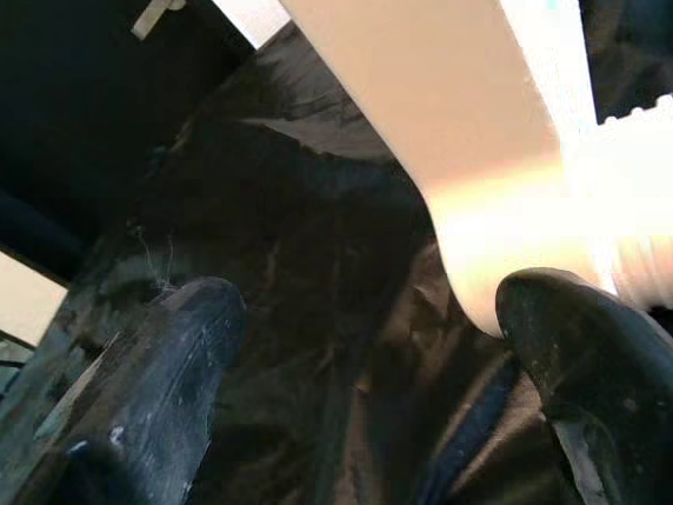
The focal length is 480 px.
How much distance separates the camera from the spot at pixel 114,15? In cm, please. Return JSON. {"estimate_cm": 78.4}
At what distance from the camera does the spot at pixel 298,373 appear? In cm, please. Return JSON. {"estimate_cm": 18.7}
Need the farther of the spot at pixel 264,146 and the spot at pixel 657,266 from the camera. Return JSON. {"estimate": "spot at pixel 264,146"}
For the spot at pixel 300,407 and the spot at pixel 225,11, which is farther from the camera? Return JSON. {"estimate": "spot at pixel 225,11"}
how far away is the spot at pixel 322,451 from the camera in this shot
In cm, please. Return JSON. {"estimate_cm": 15.3}
I need the actual distance from the spot at pixel 322,451 to the spot at pixel 264,146, not the on-screen one. In cm, please. Return JSON. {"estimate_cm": 28.2}
What is the distance between the spot at pixel 298,373 and the spot at pixel 300,407, measured point to point? In cm, please. Return JSON. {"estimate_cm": 1.7}
